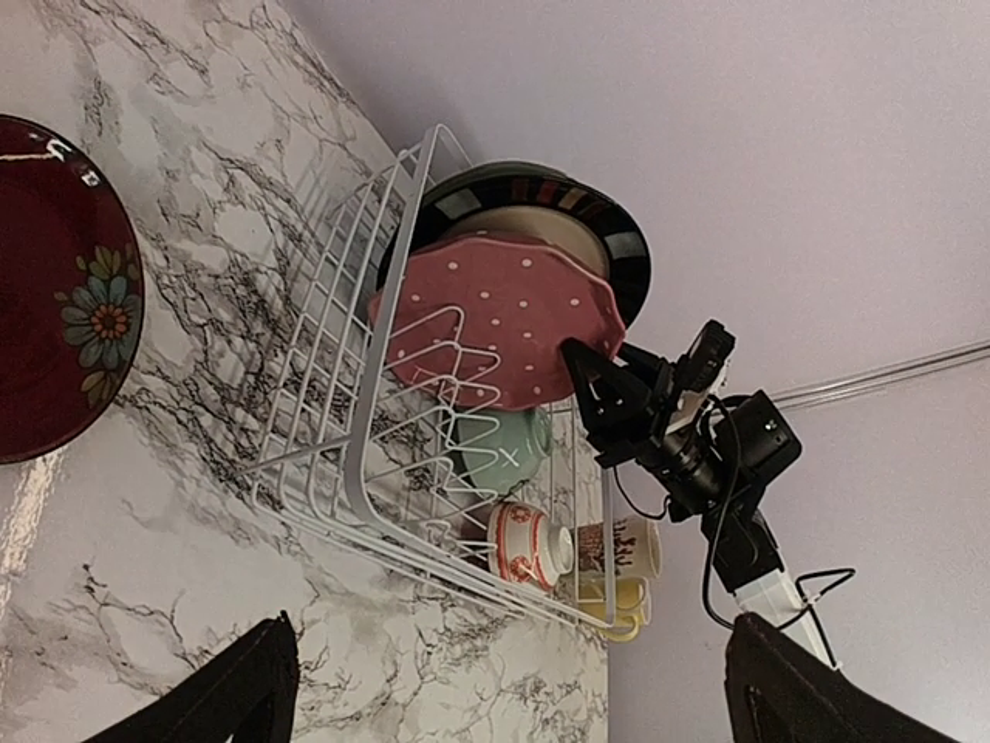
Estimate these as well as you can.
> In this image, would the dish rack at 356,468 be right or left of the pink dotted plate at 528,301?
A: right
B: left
B: left
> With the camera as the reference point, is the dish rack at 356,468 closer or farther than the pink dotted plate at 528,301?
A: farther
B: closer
B: closer
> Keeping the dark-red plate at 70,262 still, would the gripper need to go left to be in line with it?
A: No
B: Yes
B: Yes
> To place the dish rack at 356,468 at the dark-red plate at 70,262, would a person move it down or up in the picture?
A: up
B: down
A: up
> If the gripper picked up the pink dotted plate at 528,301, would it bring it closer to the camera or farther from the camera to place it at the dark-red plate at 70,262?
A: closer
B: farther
A: closer
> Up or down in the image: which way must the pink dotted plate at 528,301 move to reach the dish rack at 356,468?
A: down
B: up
A: down
